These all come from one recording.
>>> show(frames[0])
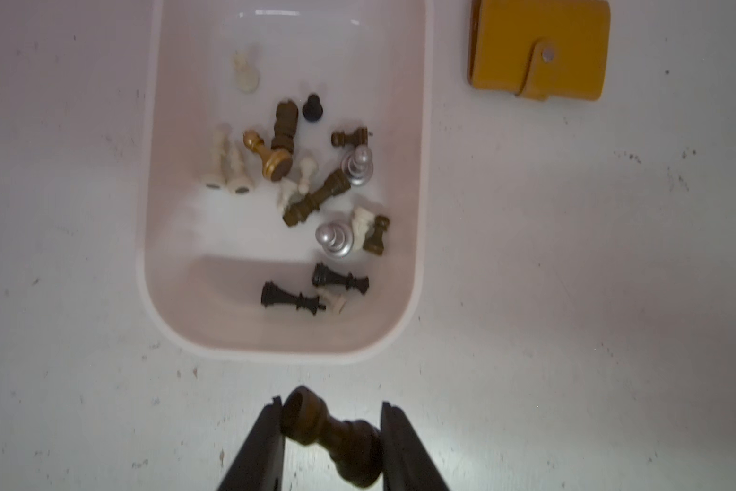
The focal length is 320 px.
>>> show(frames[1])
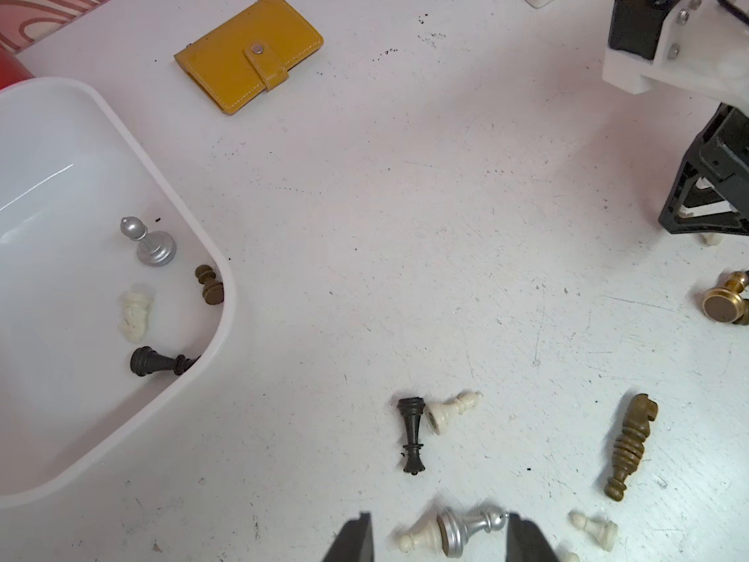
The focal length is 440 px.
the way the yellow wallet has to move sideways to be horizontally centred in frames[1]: right.
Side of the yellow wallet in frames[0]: right.
